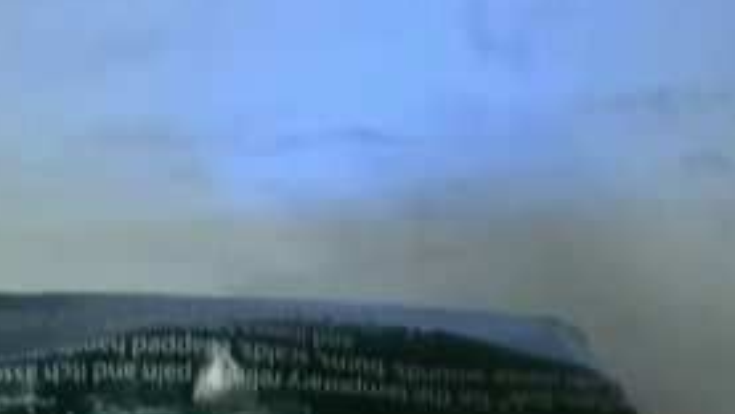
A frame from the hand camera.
Input: From where this photo was taken, how far away is pixel (x=518, y=237)? Report lengths in cm. No need to be exact.
Output: 21 centimeters
Input: So how far away from us is pixel (x=165, y=279) in this picture? Report lengths in cm. No need to be exact.
Output: 23 centimeters
Input: how much further is pixel (x=717, y=264) than pixel (x=327, y=407) from the cam
Report lengths in cm. No need to be exact.
Output: 15 centimeters
Input: ok so pixel (x=455, y=399) and pixel (x=677, y=399), which one is further away from the camera in this shot
Output: pixel (x=677, y=399)
Input: Tell me how far into the scene pixel (x=126, y=94) sits, measured from the camera. Report lengths in cm. No need to be exact.
Output: 20 centimeters
Input: Tell me how far it is between pixel (x=165, y=279) and pixel (x=717, y=264). Report lengths in cm. No need to be exact.
Output: 14 centimeters
